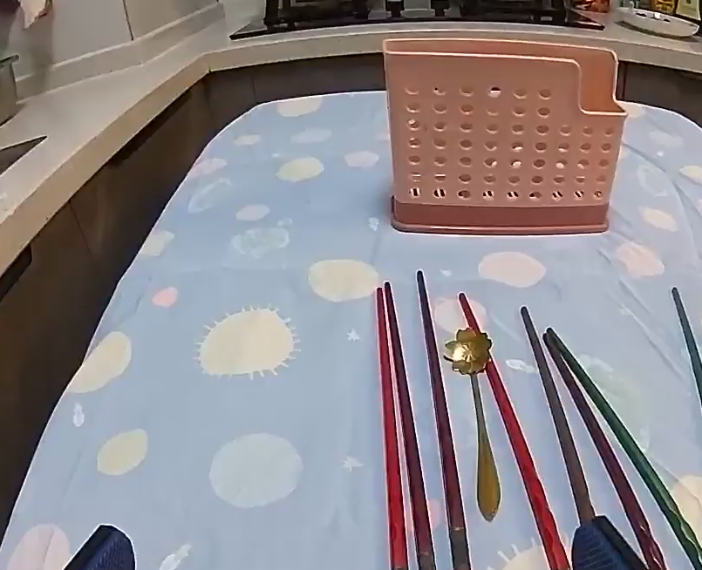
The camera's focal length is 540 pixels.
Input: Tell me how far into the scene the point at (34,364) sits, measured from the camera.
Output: 18.9 inches.
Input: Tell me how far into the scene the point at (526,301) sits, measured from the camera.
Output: 13.7 inches.
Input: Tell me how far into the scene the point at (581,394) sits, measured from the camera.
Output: 10.9 inches.
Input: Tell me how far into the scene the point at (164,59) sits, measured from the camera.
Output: 37.1 inches.
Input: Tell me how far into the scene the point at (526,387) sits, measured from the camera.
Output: 11.3 inches.
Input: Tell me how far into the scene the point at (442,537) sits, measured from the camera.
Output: 8.7 inches.
